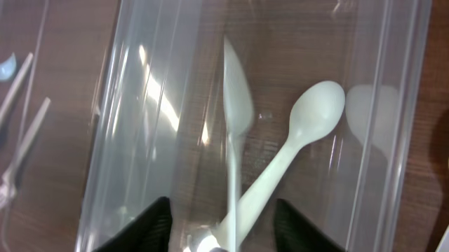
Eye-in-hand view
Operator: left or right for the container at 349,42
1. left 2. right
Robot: 2
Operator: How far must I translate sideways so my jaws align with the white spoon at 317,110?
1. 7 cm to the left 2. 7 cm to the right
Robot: 2
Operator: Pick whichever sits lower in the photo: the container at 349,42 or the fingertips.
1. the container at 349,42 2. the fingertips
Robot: 2
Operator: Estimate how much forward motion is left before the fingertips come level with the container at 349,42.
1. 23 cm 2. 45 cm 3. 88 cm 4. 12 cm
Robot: 4
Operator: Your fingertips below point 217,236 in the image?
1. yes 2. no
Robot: 2
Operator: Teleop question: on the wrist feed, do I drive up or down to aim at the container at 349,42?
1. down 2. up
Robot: 2
